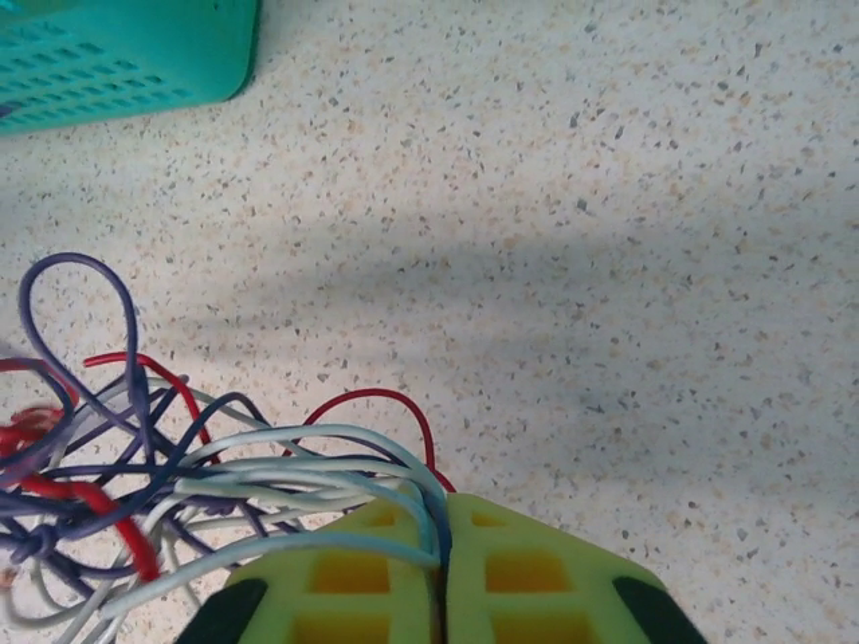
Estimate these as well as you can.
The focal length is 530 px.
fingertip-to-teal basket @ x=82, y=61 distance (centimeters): 20.0
